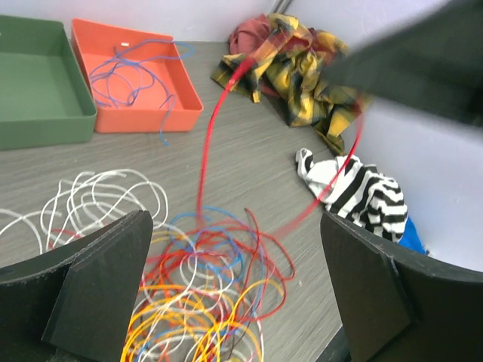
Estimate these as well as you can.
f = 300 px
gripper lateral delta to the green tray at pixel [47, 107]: 295mm to the left
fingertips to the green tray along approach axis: 300mm
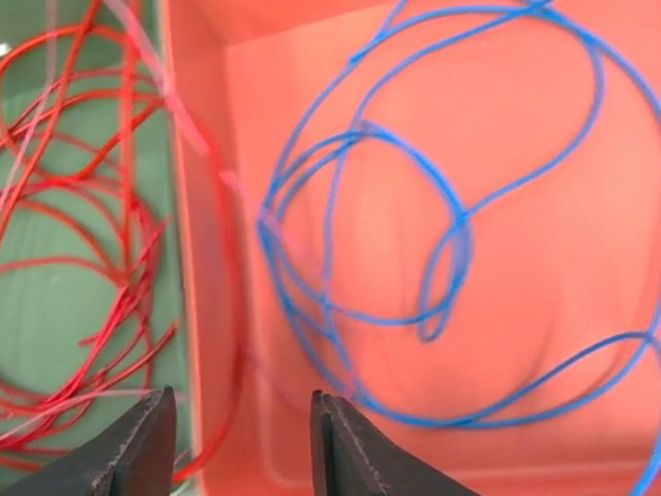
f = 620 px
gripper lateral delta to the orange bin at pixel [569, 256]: 113mm to the right
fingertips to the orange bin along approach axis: 78mm
